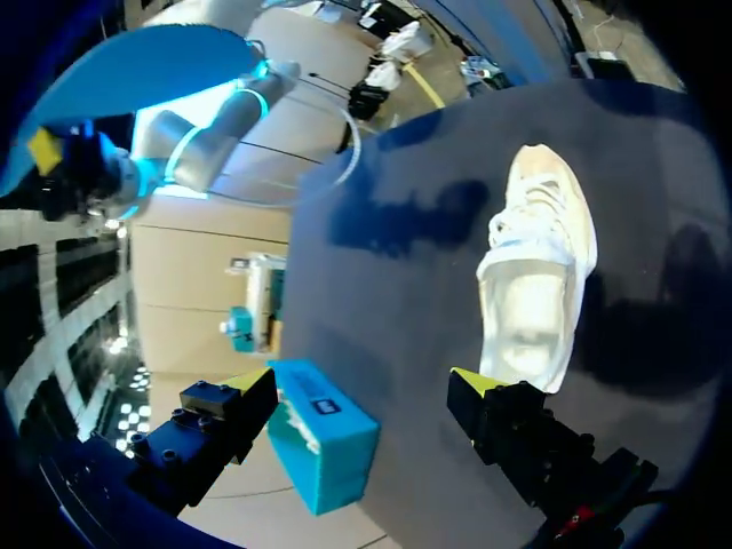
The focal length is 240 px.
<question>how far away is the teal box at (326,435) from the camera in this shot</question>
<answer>Approx. 0.377m.</answer>
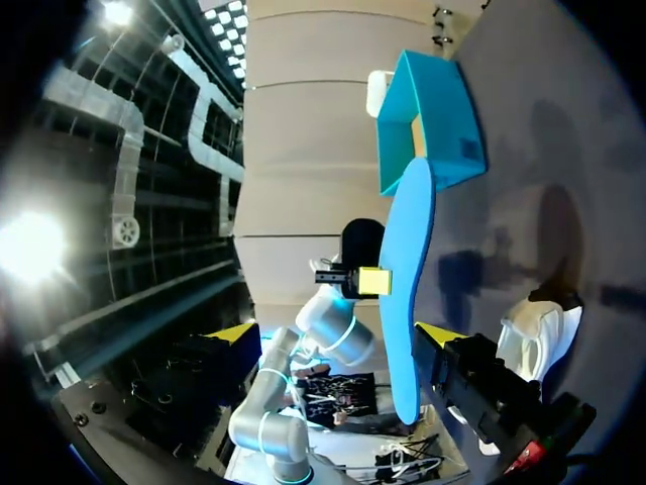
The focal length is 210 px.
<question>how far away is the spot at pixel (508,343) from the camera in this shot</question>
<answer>Approx. 0.196m.</answer>
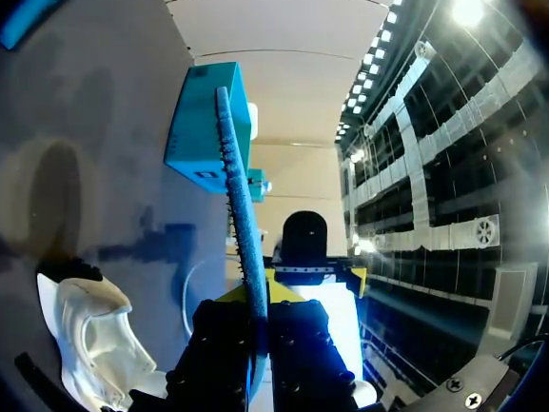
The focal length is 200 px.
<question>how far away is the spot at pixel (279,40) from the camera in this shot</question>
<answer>Approx. 1.400m.</answer>
